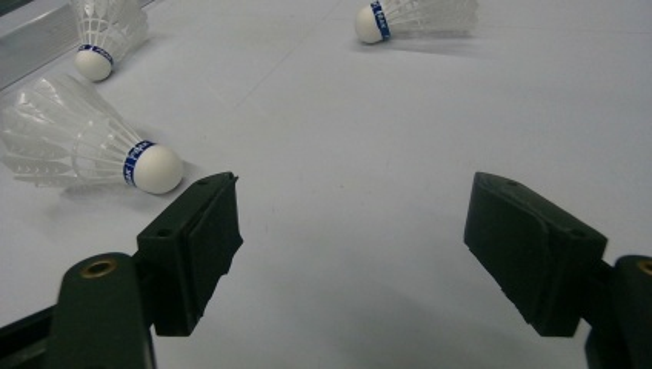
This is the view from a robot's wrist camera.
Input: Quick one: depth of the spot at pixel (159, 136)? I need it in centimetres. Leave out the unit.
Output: 21.7
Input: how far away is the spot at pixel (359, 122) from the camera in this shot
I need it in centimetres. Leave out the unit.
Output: 19.5
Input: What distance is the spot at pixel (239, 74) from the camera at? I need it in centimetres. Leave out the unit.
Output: 25.4
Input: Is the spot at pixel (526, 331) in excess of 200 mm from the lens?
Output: no
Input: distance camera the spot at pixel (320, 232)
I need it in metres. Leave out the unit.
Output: 0.149
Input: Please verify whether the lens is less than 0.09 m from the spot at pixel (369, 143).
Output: no
